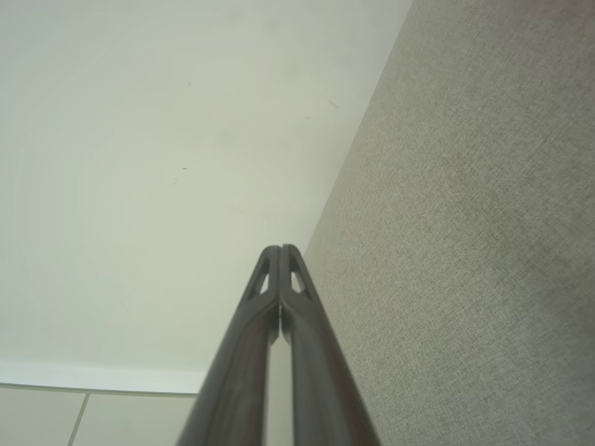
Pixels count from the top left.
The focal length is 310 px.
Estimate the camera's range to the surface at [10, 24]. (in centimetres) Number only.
42.8
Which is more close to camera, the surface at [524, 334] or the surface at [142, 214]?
surface at [524, 334]
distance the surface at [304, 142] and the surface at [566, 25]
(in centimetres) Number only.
41.8
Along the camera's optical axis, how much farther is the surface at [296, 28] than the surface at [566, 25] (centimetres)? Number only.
30.0
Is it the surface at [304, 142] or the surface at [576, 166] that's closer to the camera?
surface at [576, 166]
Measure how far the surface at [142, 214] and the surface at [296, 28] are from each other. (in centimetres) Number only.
44.3
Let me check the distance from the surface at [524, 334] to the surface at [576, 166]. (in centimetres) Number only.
7.8
